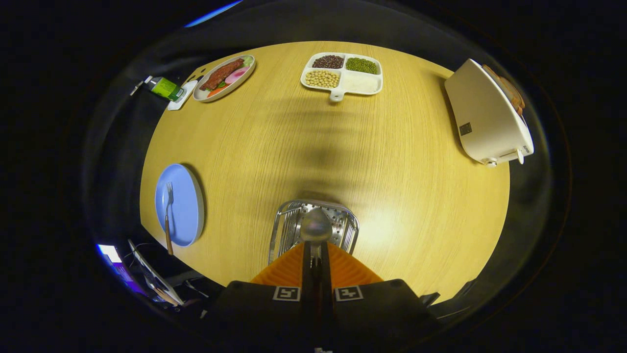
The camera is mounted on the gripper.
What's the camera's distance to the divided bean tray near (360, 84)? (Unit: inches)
About 9.3 in.

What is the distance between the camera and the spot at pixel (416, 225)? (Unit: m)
About 0.199 m.

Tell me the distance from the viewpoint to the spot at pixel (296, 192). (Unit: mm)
About 235 mm.

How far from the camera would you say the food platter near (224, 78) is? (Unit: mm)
About 283 mm.

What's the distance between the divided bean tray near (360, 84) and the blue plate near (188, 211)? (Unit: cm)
About 45.0 cm.

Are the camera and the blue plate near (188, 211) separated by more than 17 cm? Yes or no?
Yes.

